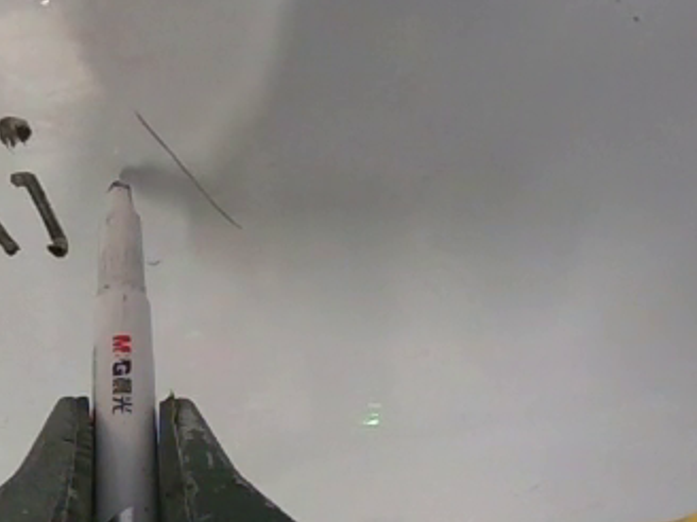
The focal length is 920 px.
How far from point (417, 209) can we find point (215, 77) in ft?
0.162

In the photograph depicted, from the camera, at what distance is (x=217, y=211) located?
0.183 m

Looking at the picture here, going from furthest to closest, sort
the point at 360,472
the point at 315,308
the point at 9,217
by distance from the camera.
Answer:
the point at 360,472
the point at 315,308
the point at 9,217

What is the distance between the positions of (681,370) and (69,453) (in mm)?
161

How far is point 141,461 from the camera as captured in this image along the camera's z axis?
0.369 ft

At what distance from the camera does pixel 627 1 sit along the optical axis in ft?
0.559

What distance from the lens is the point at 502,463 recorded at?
239mm

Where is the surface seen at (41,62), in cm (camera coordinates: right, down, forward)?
(-5.5, -3.6, 15.9)

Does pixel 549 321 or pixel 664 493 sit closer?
pixel 549 321

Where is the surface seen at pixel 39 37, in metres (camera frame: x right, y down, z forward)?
(-0.055, -0.040, 0.157)

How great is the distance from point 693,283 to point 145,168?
117mm

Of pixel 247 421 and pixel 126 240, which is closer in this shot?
pixel 126 240

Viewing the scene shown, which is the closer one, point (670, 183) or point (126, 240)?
point (126, 240)

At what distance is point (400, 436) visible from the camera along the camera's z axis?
230 millimetres

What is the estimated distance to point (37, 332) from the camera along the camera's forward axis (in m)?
0.196

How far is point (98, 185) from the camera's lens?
0.176 m

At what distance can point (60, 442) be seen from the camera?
0.362 feet

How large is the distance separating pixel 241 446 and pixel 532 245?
0.084 m

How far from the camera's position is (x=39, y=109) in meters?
0.165

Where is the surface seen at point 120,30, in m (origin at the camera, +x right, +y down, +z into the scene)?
(-0.040, -0.041, 0.158)

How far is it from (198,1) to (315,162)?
0.039m

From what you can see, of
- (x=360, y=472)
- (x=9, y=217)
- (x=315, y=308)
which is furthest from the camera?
(x=360, y=472)

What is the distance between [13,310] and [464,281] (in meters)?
0.097
